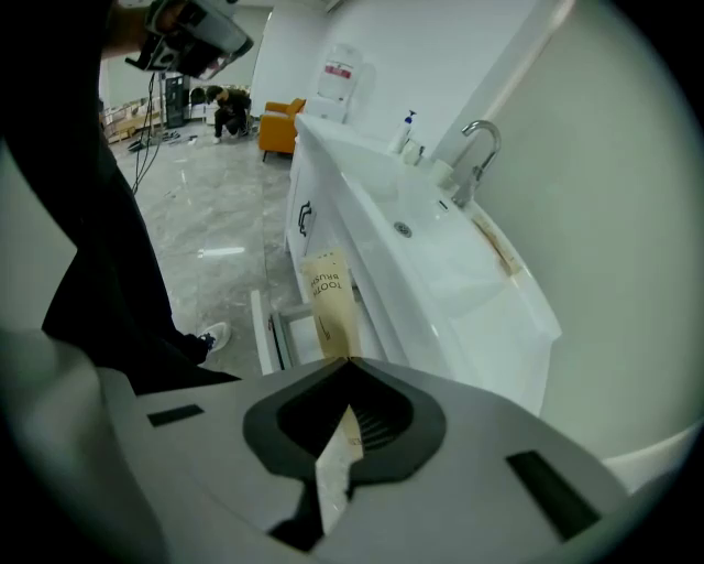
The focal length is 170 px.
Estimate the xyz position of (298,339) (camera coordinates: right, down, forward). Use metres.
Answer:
(-0.116, 0.132, 0.335)

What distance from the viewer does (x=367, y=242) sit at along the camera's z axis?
0.20 m

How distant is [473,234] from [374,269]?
0.40m

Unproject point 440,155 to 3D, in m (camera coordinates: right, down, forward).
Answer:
(0.381, -0.531, 0.574)

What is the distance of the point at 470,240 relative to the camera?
409 mm

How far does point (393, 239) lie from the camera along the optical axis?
0.20 metres

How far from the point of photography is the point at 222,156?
4.552 feet

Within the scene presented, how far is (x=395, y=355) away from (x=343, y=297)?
167mm

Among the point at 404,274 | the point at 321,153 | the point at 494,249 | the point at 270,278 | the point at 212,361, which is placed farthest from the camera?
the point at 270,278

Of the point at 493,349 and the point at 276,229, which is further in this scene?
the point at 276,229

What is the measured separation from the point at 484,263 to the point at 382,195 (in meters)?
0.41

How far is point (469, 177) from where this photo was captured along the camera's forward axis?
1.343ft

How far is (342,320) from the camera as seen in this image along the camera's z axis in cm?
11.4

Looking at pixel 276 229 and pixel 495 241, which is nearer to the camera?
pixel 495 241

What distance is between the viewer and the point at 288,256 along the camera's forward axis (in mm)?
1042

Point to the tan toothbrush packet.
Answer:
(329, 295)

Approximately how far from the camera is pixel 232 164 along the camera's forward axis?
1.36 m

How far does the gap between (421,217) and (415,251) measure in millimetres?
151
